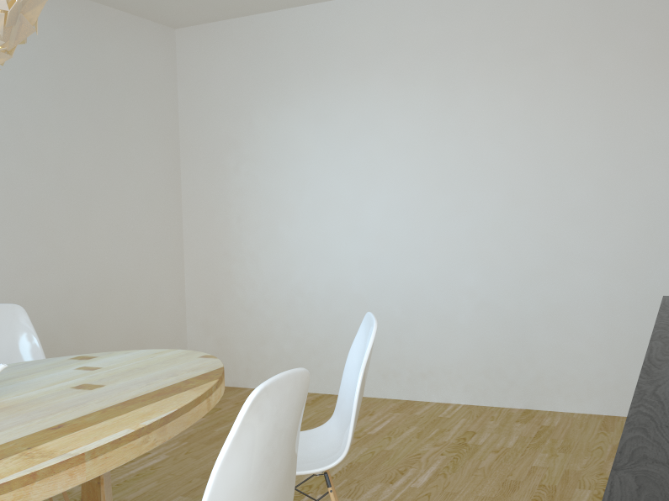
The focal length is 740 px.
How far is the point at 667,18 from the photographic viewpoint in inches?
163

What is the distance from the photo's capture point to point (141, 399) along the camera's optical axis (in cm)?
211

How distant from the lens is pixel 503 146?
4.57 m

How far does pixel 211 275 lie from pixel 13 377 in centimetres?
309

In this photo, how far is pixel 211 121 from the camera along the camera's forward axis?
549 centimetres

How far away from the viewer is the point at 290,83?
5.18 metres

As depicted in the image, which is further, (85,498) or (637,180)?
(637,180)

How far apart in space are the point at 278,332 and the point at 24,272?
5.90ft

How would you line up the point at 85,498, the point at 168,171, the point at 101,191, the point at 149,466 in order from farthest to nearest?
1. the point at 168,171
2. the point at 101,191
3. the point at 149,466
4. the point at 85,498

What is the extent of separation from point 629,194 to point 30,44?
11.8 ft

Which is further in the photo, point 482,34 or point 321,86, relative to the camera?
point 321,86

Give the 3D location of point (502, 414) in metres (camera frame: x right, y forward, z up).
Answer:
(1.00, 4.51, -0.98)

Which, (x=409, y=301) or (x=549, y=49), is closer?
(x=549, y=49)

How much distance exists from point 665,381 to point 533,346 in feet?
11.6

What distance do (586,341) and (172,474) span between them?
8.06 feet

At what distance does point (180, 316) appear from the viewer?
5.61 metres

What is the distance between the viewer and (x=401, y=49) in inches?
190

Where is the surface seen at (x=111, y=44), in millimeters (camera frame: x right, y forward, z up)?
(-1509, 4950, 1391)

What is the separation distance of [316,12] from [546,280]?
2365 millimetres

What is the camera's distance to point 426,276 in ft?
15.9

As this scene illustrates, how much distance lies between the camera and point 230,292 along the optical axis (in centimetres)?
549

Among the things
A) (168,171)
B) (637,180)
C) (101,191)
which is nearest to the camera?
(637,180)

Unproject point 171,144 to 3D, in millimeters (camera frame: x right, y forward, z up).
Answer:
(-1223, 5529, 798)
